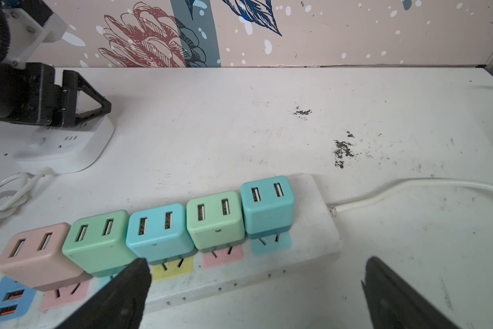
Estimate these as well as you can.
The sideways correction needed to align the end effector with the square white socket box seen at (314, 236) is 5.2 cm to the right.
The approach-axis offset between the TCP and the square white socket box seen at (314, 236) is 7.3 cm.
